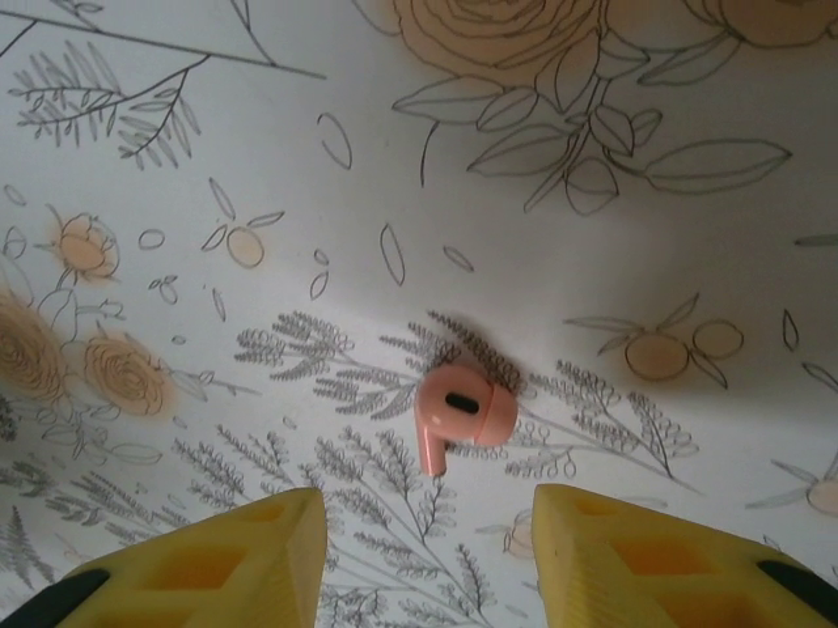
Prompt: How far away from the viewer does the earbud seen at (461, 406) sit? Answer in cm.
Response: I'd estimate 10.3 centimetres.

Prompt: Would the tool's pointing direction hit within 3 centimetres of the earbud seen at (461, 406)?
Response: yes

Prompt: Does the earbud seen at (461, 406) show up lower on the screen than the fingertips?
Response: No.

